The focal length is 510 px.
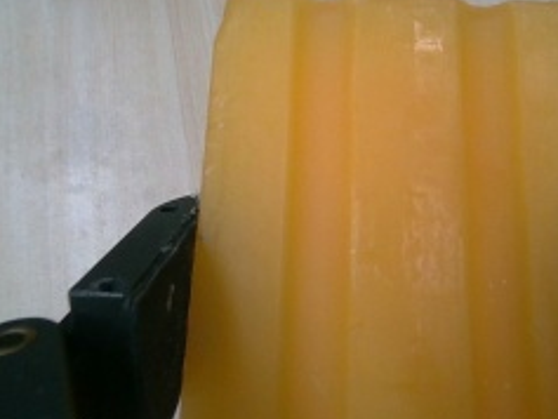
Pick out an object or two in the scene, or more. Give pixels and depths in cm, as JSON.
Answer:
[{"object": "ribbed orange soap bar", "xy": [401, 257], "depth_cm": 7.9}]

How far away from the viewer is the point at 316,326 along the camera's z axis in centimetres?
8.0

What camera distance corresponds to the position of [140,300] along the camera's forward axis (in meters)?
0.068

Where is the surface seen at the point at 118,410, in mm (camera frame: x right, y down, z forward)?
(-21, 26, 72)

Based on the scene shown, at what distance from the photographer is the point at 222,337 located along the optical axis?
0.082 m

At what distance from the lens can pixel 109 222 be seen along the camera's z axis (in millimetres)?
218

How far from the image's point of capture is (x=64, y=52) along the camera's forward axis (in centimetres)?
23.4

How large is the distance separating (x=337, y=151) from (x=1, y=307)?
0.180m

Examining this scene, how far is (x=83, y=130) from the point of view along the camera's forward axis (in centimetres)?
22.6

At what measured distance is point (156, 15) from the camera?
236 mm

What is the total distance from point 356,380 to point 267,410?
1.4 cm

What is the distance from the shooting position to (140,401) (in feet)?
0.233

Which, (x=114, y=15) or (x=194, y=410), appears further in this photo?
(x=114, y=15)

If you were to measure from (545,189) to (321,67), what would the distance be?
1.68 inches

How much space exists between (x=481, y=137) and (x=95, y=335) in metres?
0.065

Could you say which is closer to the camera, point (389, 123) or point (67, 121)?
point (389, 123)

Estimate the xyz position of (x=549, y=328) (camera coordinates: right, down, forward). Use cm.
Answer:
(4.2, 1.8, 7.5)
